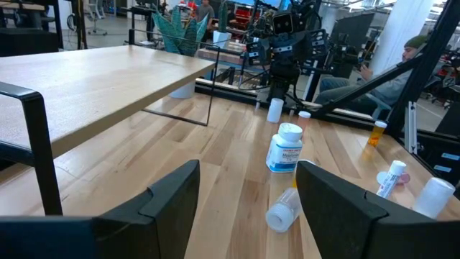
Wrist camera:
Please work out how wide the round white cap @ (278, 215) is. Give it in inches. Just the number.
1.2

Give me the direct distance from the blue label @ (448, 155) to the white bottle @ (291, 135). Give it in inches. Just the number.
30.1

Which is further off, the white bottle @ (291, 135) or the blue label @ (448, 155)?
blue label

